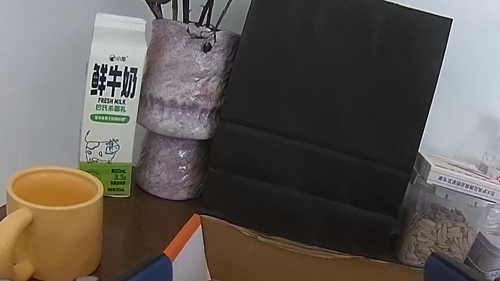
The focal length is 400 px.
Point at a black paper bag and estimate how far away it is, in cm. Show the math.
Position in the image: (334, 75)
Endpoints: (226, 90), (419, 141)
Apparent size = sqrt((419 - 226)^2 + (141 - 90)^2) = 200 px
Real size ≈ 25.1 cm
Depth = focal length * real size / apparent size = 400 * 25.1 / 200 = 50.2 cm
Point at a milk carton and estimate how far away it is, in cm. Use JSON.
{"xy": [117, 56], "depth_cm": 43.4}
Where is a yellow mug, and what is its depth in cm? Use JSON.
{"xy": [50, 233], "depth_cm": 27.5}
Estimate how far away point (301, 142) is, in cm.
49.6
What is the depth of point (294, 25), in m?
0.47
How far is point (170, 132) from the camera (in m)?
0.49
